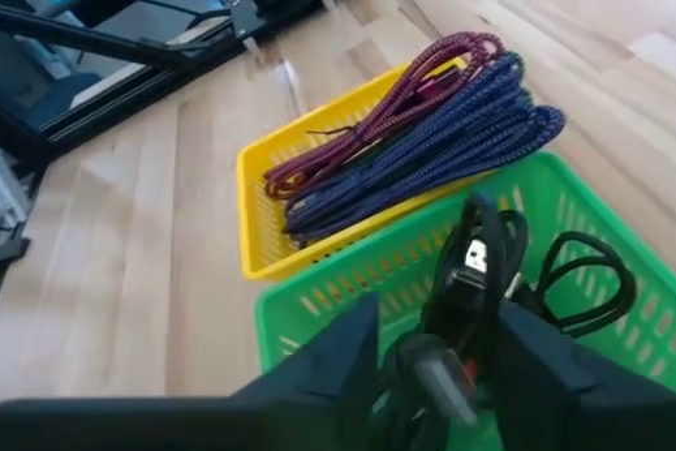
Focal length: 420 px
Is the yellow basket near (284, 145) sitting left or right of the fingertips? Left.
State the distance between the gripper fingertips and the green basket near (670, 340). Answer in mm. 91 mm.
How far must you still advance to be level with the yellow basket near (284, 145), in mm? 185 mm.
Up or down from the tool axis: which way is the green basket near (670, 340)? Down.
